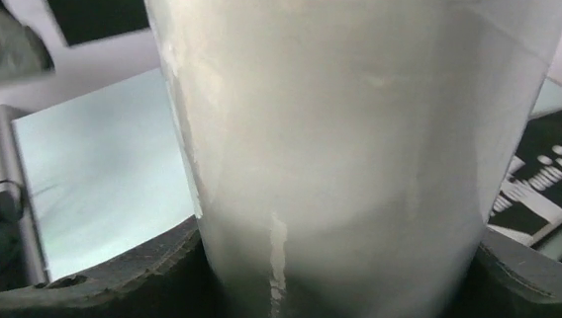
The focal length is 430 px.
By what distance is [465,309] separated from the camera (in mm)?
94

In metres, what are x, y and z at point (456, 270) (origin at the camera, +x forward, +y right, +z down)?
(0.084, 0.036, 0.023)

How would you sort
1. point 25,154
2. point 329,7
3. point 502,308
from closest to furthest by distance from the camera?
point 329,7
point 502,308
point 25,154

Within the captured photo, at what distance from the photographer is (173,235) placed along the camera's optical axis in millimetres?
107

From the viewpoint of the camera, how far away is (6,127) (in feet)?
2.197

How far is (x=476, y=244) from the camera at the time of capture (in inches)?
3.35

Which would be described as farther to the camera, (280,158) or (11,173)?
(11,173)

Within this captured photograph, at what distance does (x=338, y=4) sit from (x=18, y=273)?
0.535m

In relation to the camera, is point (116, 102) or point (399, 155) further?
point (116, 102)

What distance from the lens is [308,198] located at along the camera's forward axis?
0.064m

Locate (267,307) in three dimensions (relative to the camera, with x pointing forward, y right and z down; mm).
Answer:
(85, -2, 29)

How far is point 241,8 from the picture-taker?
51 millimetres

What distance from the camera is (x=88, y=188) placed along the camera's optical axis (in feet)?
1.850

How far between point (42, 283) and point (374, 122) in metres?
0.513

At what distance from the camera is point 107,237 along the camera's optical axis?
1.664 ft

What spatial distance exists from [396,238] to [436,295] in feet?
0.087

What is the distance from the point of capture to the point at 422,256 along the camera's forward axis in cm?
7.3

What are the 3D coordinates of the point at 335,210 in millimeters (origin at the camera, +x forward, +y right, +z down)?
(65, 9, 8)

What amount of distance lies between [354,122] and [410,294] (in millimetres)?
41

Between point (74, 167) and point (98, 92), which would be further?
point (98, 92)

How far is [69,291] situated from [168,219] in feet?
1.487

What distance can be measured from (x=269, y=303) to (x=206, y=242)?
19mm

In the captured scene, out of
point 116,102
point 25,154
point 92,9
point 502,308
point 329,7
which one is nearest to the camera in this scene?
point 329,7
